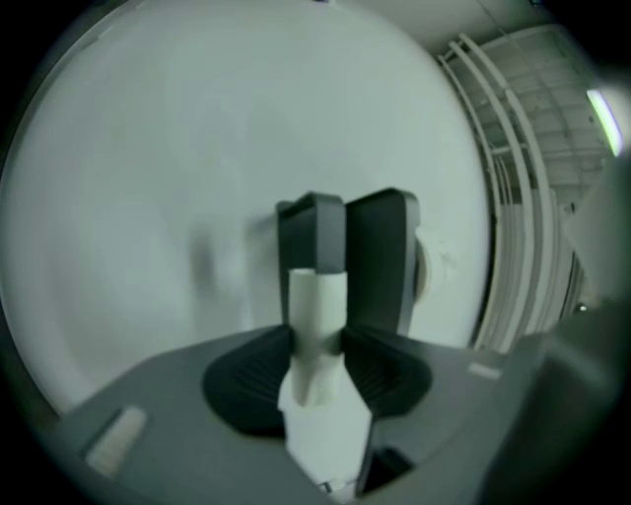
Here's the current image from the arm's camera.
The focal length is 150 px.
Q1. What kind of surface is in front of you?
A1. A smooth, pale, slightly shiny surface

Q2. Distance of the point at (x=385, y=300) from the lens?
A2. Approx. 11.8 cm

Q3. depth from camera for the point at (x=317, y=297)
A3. Approx. 8.2 cm

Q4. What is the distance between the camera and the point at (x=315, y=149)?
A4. Approx. 16.4 cm

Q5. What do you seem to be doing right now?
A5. Possibly reaching for or handling a white object

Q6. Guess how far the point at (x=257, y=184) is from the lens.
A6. Approx. 14.3 cm

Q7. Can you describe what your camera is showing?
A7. A fisheye view shows my dark grey gripper in front of a smooth, pale surface, with a white cylindrical piece at the jaws, a round white object just to the right, and white curved rails and a bright light further right.

